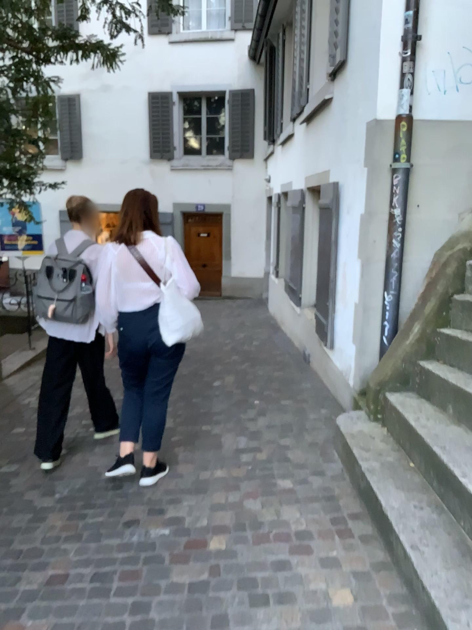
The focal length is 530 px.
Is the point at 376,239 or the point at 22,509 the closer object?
the point at 22,509

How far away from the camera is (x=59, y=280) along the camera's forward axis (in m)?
3.17

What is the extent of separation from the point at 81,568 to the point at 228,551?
65 centimetres

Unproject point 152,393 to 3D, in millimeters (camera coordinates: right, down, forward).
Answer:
(-475, 492, 3035)

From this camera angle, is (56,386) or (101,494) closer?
(101,494)

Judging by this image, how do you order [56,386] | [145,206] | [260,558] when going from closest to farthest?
1. [260,558]
2. [145,206]
3. [56,386]

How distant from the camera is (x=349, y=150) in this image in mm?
4027

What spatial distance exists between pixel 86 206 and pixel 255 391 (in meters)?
2.31

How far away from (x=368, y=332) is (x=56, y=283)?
2.19 m

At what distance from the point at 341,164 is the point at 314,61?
4.40ft

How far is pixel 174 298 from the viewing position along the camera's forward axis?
2.77 meters

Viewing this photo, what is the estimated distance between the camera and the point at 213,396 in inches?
186

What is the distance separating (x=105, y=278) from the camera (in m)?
3.06

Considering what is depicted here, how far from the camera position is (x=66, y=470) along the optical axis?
330cm

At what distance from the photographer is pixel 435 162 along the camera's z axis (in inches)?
140

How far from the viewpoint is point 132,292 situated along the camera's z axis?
2859 mm

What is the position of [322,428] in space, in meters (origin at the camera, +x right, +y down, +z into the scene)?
(0.63, 0.87, 3.82)

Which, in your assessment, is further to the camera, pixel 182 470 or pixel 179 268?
pixel 182 470

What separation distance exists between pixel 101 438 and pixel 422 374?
2250 millimetres

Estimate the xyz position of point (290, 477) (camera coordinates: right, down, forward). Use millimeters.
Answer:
(321, 985, 3076)

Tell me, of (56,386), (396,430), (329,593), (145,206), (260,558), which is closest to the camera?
(329,593)

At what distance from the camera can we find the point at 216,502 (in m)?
2.83

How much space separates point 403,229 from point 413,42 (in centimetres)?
117
